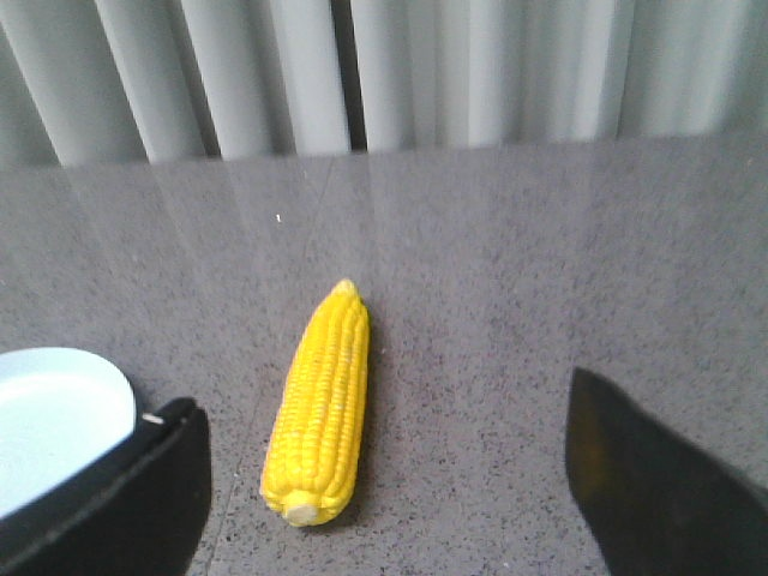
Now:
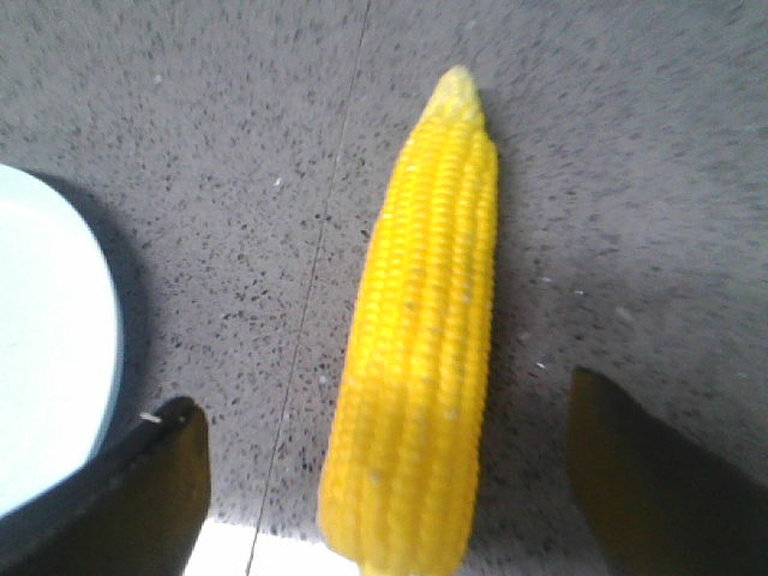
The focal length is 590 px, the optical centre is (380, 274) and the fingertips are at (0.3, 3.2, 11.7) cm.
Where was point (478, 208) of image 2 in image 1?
[355, 328]
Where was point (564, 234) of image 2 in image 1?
[413, 358]
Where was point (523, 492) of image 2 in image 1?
[395, 489]
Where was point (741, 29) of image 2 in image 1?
[499, 264]
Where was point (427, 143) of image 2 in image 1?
[328, 303]
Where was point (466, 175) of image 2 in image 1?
[348, 313]
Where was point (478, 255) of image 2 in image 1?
[355, 346]
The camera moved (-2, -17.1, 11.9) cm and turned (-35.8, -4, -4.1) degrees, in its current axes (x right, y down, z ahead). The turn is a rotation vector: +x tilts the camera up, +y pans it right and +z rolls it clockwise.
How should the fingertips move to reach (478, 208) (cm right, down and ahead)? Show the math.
Match in image 1: (355, 328)
Lens distortion: small
With the camera's turn undone = (355, 328) rotated by (35.8, 4, 4.1) degrees = (408, -75)
Disparity in y = -75 - 208 = -283 px
Pixels from centre = -75 - 274 = -349 px
Depth = (focal length × move down - pixels from centre × move ahead) / disparity = (590 × (-17.1) - (-349) × 11.9) / (-283) = (-10089 - (-4153.1)) / (-283) = -5935.9 / (-283) = 21.0 cm
Right of the camera = (x - centre x) × depth / focal length = (478 - 380) × 21.0 / 590 = 3.5 cm
Down from the camera = (y - centre y) × depth / focal length = (208 - 274) × 21.0 / 590 = -2.3 cm
Offset = (right, down, depth) - fingertips = (3.5, -2.3, 21.0) - (0.3, 3.2, 11.7) = (3.2, -5.5, 9.3) cm
Would the fingertips close on that exact spot? no
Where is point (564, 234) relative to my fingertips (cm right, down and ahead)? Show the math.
Match in image 1: (413, 358)
Lens distortion: small
With the camera's turn undone = (413, 358) rotated by (35.8, 4, 4.1) degrees = (470, -32)
Disparity in y = -32 - 234 = -266 px
Pixels from centre = -32 - 274 = -306 px
Depth = (focal length × move down - pixels from centre × move ahead) / disparity = (590 × (-17.1) - (-306) × 11.9) / (-266) = (-10089 - (-3641.4)) / (-266) = -6447.6 / (-266) = 24.2 cm
Right of the camera = (x - centre x) × depth / focal length = (564 - 380) × 24.2 / 590 = 7.5 cm
Down from the camera = (y - centre y) × depth / focal length = (234 - 274) × 24.2 / 590 = -1.6 cm
Offset = (right, down, depth) - fingertips = (7.5, -1.6, 24.2) - (0.3, 3.2, 11.7) = (7.2, -4.8, 12.5) cm
Would the fingertips close on that exact spot? no
